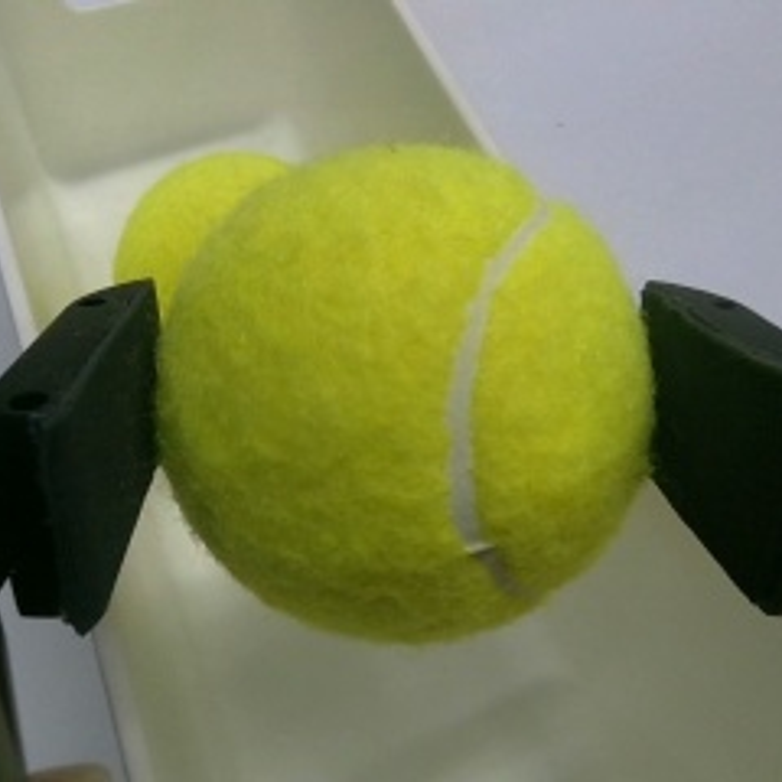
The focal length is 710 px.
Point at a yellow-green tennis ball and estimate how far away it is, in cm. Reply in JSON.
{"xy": [405, 399], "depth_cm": 8.0}
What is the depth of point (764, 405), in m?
0.082
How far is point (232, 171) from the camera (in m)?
0.176
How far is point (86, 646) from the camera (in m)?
0.191
